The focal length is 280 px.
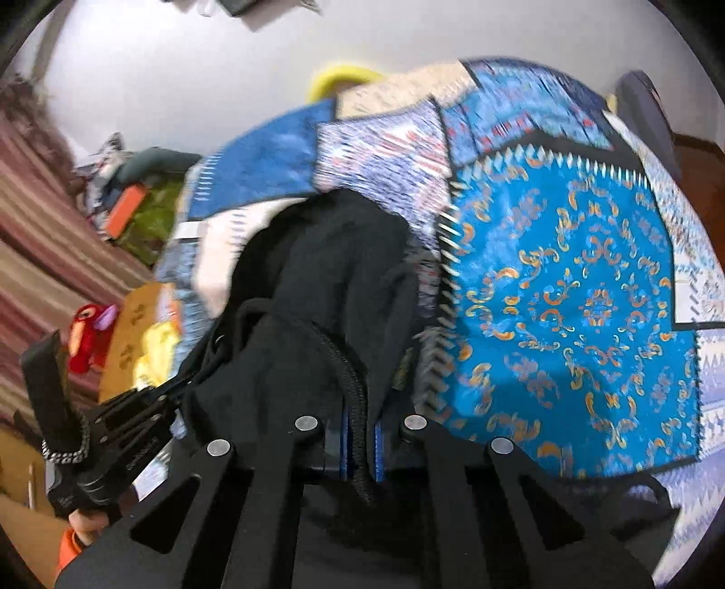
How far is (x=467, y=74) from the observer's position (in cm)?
27.1

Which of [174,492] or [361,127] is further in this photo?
[361,127]

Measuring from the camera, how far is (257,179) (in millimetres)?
361

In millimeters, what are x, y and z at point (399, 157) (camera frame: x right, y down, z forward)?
(55, -171, 303)

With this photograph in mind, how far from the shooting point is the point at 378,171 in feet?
1.036

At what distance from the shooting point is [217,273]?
35.4 centimetres

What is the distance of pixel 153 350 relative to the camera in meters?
0.434

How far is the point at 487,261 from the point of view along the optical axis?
0.197 metres

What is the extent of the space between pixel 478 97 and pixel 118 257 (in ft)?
6.169

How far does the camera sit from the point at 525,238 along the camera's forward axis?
184mm

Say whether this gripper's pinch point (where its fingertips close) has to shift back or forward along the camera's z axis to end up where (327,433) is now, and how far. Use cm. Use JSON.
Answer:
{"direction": "back", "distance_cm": 5.2}

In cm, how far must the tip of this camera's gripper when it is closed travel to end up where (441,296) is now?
11.1

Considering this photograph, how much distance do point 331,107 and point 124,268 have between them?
1655 mm

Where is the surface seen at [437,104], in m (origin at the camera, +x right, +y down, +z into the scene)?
(0.112, -0.260, 0.295)

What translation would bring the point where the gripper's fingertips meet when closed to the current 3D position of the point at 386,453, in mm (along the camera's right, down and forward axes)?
(8, 7, -59)

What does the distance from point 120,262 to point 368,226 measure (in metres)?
1.808

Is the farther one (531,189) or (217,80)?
(217,80)

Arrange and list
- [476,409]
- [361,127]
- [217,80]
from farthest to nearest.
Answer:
[217,80] → [361,127] → [476,409]

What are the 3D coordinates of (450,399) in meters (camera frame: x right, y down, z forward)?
(0.059, 0.061, 0.156)

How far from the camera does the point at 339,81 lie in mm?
863

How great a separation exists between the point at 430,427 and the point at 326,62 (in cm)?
121.2

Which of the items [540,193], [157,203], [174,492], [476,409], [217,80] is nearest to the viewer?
[174,492]

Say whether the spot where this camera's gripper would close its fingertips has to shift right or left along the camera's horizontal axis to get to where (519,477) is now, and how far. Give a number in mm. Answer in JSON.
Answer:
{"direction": "right", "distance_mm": 41}

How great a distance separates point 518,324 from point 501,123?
20.1cm

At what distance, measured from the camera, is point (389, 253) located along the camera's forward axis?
0.171m

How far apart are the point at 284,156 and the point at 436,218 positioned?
26.1 cm
